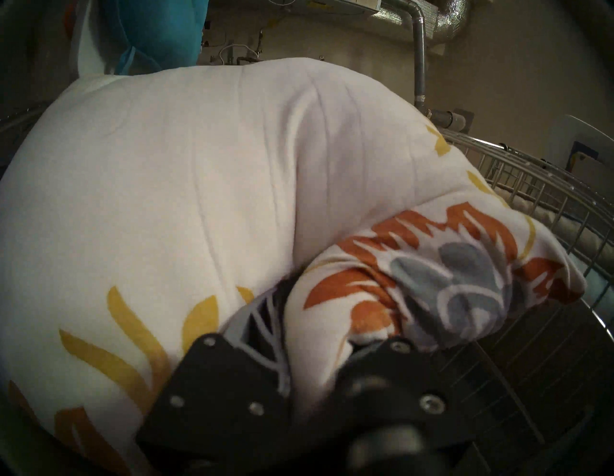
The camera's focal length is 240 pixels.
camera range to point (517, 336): 0.15m
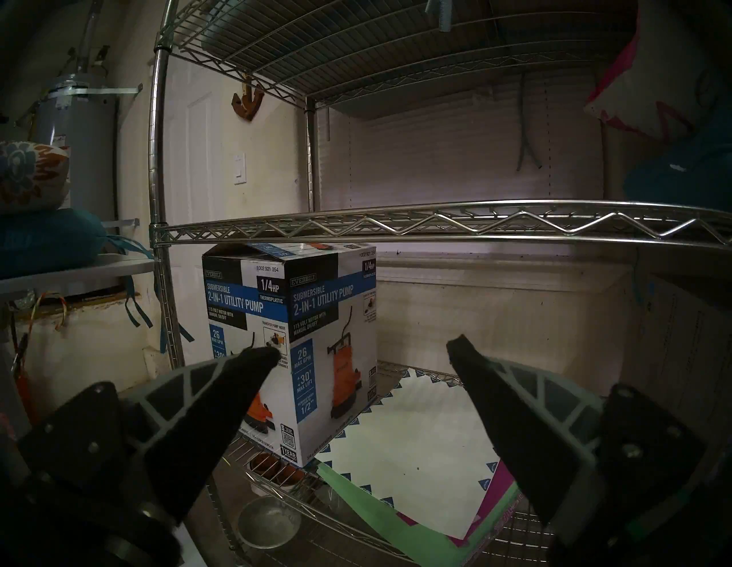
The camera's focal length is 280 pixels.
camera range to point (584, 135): 0.57m
